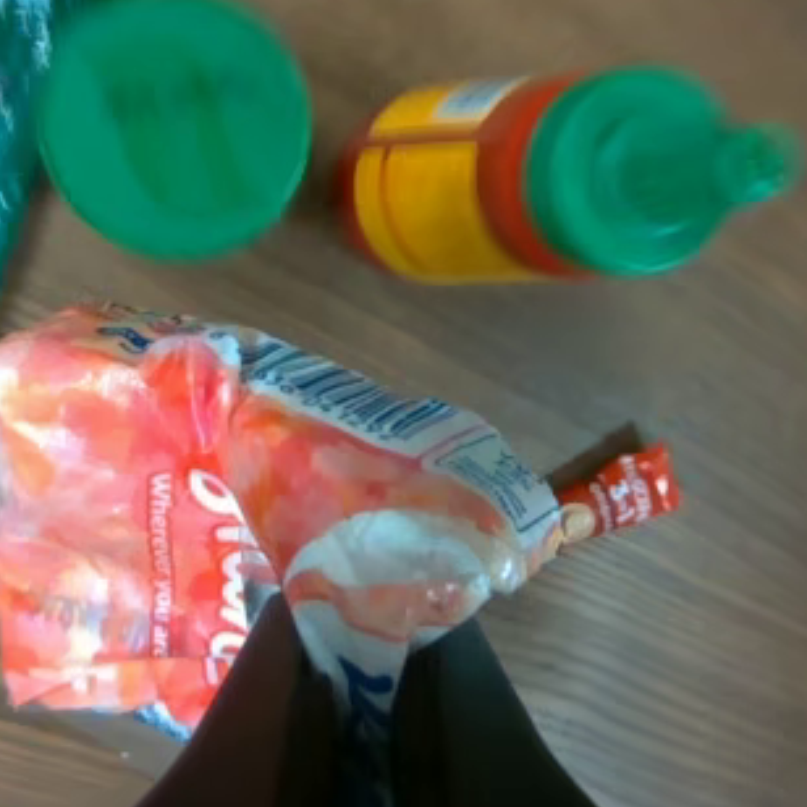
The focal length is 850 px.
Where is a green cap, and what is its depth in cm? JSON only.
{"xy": [174, 111], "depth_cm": 20.5}
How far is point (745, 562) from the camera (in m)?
0.375
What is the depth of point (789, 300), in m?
0.363
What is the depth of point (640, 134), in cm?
15.9
